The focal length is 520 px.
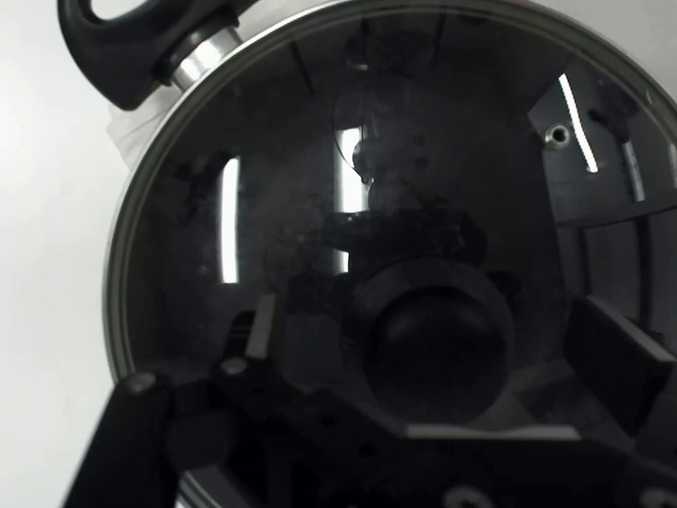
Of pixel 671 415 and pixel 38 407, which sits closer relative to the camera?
pixel 671 415

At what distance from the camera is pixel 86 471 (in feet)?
0.275

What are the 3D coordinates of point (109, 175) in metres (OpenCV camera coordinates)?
(-0.140, -0.048, 0.315)

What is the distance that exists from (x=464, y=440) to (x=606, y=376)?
0.066 metres

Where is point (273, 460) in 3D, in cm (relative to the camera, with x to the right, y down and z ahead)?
(-1.2, 3.9, 9.8)

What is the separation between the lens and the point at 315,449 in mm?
85

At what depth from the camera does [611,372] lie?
0.139 m

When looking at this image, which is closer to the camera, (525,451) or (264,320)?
(525,451)

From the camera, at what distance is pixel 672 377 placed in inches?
4.58

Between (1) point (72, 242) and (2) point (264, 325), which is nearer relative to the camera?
(2) point (264, 325)

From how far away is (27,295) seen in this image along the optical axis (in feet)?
1.076

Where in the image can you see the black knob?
(437, 352)

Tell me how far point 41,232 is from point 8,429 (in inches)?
5.43

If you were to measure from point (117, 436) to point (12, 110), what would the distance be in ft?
0.970

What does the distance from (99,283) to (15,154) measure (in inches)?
3.67

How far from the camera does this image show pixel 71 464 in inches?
13.61

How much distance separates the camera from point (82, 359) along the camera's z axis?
33.3cm

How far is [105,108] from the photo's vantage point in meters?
0.308
